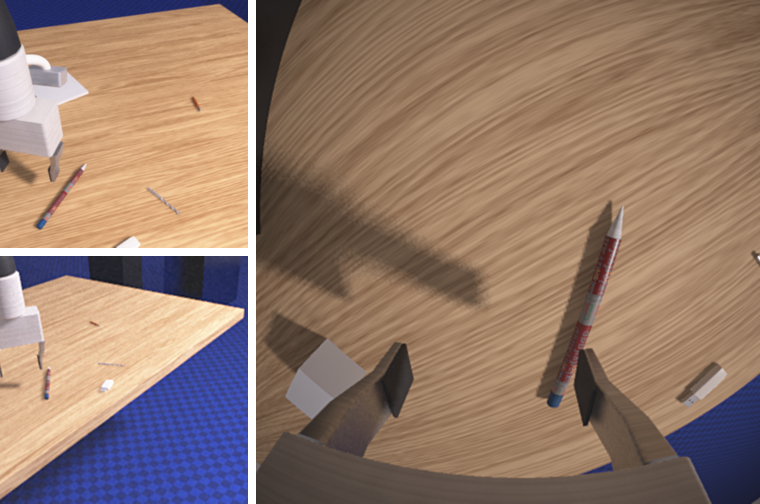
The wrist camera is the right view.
[INFO] wrist frame vert delta from the gripper's centerline to the pen: Up 1.0 cm
[INFO] wrist frame vert delta from the gripper's centerline to the block located at (323, 378): Down 3.3 cm
[INFO] wrist frame vert delta from the gripper's centerline to the USB stick: Down 6.8 cm
